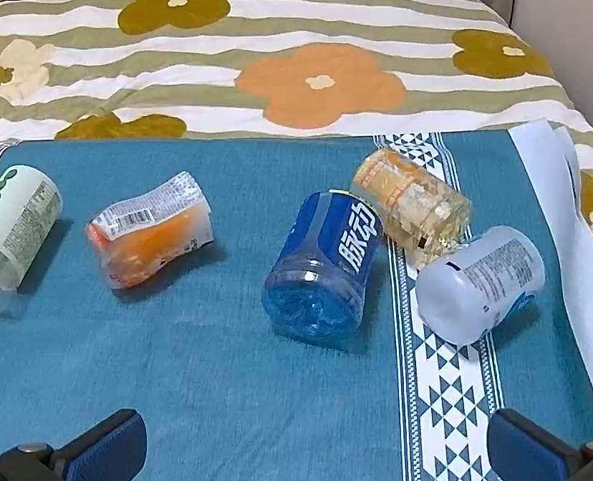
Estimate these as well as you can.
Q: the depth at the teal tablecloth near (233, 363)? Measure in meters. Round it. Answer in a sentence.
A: From where the picture was taken, the teal tablecloth near (233, 363) is about 0.35 m away.
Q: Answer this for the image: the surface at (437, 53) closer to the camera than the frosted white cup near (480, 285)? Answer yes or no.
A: no
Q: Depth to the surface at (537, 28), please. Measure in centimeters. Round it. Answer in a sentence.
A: In camera coordinates, the surface at (537, 28) has a depth of 125 cm.
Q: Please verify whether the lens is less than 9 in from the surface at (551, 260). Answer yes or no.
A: no
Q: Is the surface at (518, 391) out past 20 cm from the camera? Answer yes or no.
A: yes
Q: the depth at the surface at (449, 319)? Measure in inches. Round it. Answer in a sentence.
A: Looking through the camera, the surface at (449, 319) is about 13 in away.
